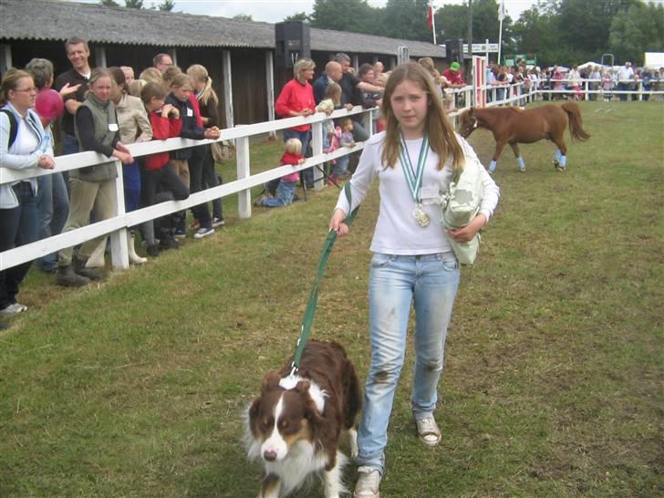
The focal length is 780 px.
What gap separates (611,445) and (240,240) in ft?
18.3

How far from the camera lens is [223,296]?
270 inches

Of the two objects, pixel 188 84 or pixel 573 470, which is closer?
pixel 573 470

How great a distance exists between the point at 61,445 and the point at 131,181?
170 inches

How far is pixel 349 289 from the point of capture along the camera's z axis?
7.09 metres

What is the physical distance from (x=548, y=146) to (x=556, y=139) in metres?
3.92

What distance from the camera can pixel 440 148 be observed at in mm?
3637

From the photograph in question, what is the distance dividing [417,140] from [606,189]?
30.6 feet

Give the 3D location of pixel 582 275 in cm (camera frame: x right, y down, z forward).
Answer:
(241, 26, 748)

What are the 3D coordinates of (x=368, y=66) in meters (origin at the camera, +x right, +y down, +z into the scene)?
(0.71, -3.58, 15.24)

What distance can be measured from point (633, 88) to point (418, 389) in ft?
130

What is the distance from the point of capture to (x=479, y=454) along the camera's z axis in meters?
4.13

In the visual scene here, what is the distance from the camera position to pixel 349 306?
6641mm

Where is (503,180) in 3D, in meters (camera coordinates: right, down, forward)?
(3.02, -1.21, 13.69)

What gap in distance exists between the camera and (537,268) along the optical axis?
7.75 m

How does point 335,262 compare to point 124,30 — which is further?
point 124,30

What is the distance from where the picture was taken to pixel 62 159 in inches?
265

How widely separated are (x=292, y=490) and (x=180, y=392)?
5.55 ft

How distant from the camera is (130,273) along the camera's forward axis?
24.6 feet

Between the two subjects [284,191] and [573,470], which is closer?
[573,470]

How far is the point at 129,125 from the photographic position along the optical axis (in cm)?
802

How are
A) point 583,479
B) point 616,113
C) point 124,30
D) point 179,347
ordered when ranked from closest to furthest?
point 583,479 → point 179,347 → point 124,30 → point 616,113

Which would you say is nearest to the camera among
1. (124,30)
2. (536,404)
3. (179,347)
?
(536,404)
